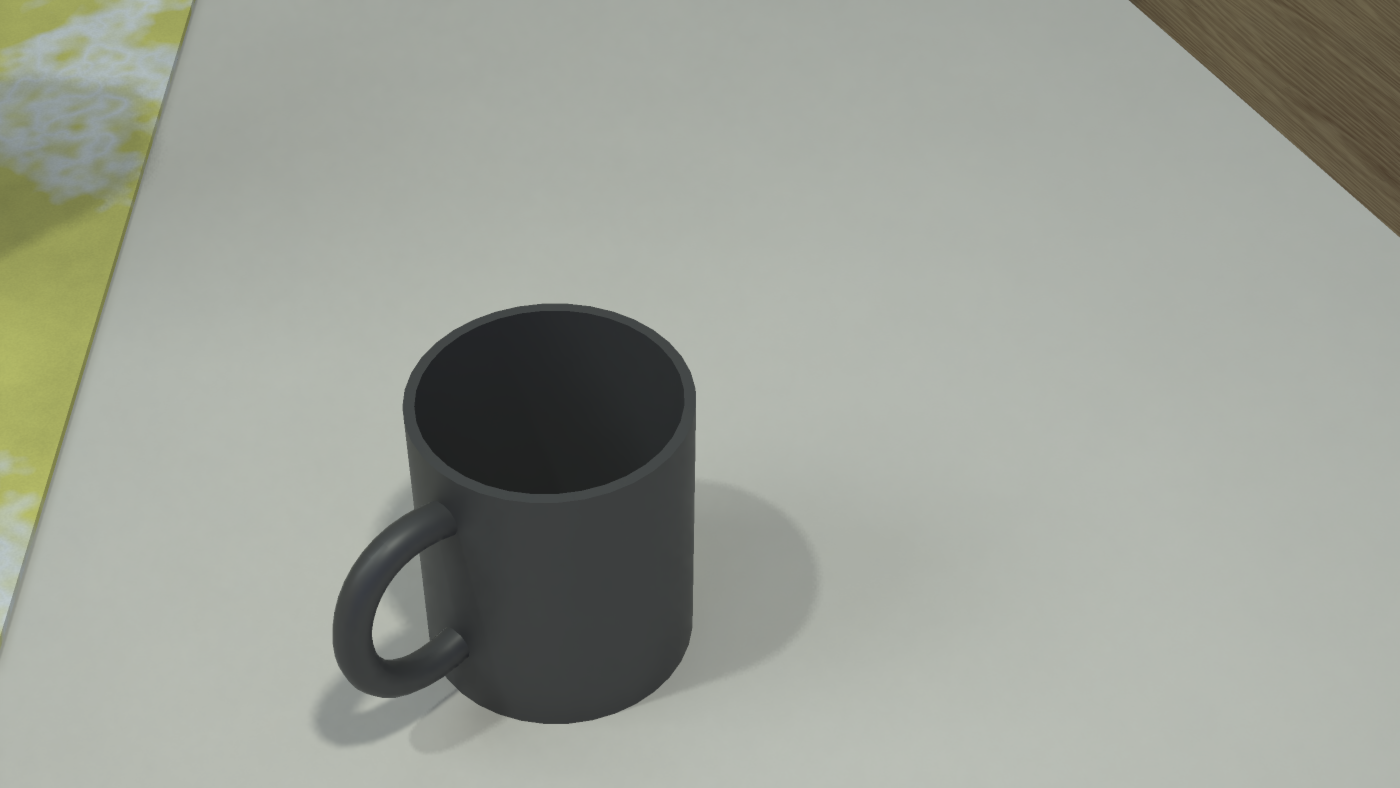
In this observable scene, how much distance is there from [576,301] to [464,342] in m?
0.143

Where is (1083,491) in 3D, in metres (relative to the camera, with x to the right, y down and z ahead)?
(0.116, 0.030, 0.623)

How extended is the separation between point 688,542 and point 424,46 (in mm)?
322

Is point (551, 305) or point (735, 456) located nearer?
point (551, 305)

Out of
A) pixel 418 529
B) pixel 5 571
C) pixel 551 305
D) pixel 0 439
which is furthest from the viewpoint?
pixel 0 439

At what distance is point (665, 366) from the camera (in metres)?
0.541

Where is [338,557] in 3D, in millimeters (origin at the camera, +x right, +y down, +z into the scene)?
(-106, 48, 599)

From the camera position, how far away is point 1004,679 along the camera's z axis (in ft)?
1.866

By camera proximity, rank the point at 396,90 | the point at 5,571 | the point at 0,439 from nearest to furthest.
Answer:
the point at 5,571
the point at 0,439
the point at 396,90

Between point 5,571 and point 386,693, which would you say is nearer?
point 386,693

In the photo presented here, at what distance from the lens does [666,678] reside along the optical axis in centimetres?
56.6

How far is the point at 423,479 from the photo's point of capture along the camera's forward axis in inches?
20.27

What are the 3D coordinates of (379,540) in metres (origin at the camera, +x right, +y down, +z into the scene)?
(-0.079, 0.036, 0.503)

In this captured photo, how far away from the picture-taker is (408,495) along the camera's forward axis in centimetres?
61.8

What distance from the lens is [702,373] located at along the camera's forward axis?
25.98 inches

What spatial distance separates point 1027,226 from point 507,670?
27.5cm

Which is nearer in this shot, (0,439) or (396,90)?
(0,439)

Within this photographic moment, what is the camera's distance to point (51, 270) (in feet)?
2.262

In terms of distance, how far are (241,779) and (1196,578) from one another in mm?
275

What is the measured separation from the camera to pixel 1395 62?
2212 millimetres

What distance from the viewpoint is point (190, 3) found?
81.2cm

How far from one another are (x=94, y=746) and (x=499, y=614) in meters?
0.118

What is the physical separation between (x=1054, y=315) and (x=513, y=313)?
8.47 inches
